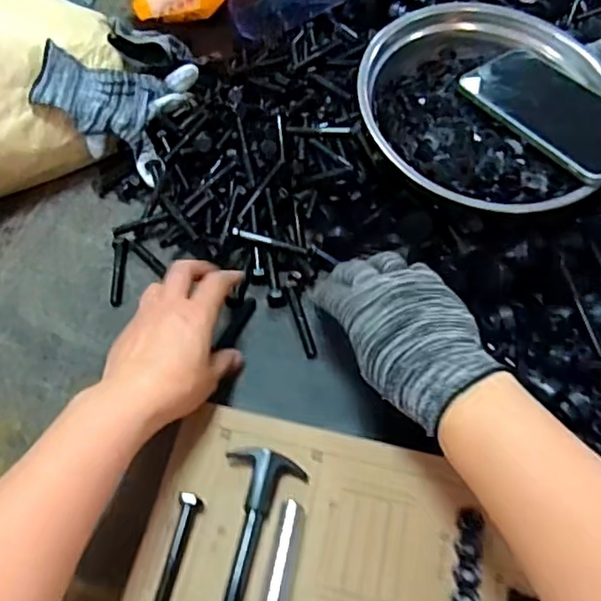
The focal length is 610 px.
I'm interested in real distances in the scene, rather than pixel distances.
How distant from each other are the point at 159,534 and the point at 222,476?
5.9 cm

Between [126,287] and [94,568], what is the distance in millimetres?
244

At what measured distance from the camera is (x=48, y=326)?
533mm

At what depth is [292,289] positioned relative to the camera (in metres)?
0.55

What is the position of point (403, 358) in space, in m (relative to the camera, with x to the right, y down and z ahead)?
(0.063, 0.037, 0.400)

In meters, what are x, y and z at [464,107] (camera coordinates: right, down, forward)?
(0.142, -0.171, 0.566)

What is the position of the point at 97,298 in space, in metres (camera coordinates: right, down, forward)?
(-0.190, -0.002, 0.549)

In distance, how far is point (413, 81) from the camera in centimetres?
57.6

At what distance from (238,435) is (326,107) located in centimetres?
34.0

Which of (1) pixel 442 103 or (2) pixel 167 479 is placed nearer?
(2) pixel 167 479

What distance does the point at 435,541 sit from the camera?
0.41 meters

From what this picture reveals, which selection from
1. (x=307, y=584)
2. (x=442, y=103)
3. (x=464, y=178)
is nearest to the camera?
(x=307, y=584)

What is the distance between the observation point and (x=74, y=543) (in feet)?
1.04

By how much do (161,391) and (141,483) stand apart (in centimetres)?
10.7

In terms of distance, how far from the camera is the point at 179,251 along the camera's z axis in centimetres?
58.3

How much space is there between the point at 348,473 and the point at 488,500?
11.5 cm

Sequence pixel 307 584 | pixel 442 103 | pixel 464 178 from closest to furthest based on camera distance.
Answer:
pixel 307 584 < pixel 464 178 < pixel 442 103

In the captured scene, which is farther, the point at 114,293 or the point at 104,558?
the point at 114,293

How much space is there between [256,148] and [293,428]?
0.28m

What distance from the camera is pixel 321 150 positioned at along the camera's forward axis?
59.2 cm

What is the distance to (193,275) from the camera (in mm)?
482

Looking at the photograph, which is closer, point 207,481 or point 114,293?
point 207,481

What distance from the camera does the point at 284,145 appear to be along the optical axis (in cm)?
59.8
